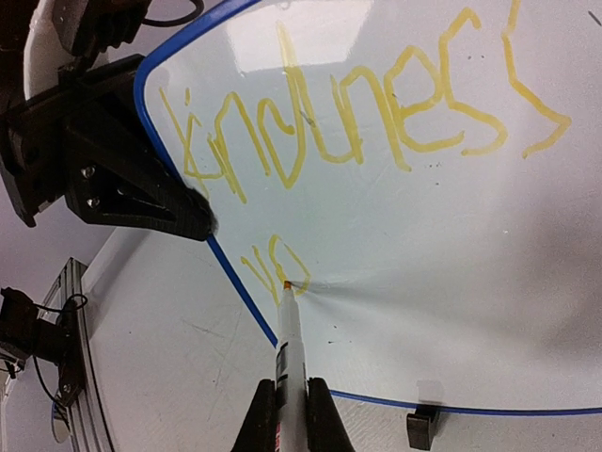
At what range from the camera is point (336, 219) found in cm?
11.0

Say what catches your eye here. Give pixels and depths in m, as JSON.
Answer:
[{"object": "short start", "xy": [279, 270], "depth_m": 0.140}, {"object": "white marker", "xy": [290, 348], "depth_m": 0.109}]

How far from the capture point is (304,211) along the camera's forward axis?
11.4 cm

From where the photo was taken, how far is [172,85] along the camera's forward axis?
10.5 centimetres

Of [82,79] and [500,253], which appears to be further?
[82,79]

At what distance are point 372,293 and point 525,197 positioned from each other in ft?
0.223

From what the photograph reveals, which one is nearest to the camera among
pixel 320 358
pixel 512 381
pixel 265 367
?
pixel 512 381

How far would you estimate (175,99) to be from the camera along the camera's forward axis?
0.108 m

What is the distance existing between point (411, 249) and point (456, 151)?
38mm

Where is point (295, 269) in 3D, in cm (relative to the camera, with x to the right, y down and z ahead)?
(0.1, 1.8, 13.5)

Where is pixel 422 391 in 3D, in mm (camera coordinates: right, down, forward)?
(68, 87, 149)

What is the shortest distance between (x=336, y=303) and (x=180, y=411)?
240mm

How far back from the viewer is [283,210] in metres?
0.118

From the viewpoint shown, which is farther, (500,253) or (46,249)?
(46,249)

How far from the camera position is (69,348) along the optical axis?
40.6 centimetres

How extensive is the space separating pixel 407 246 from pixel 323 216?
0.101ft

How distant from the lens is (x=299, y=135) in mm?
97

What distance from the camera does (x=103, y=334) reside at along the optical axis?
0.408 m
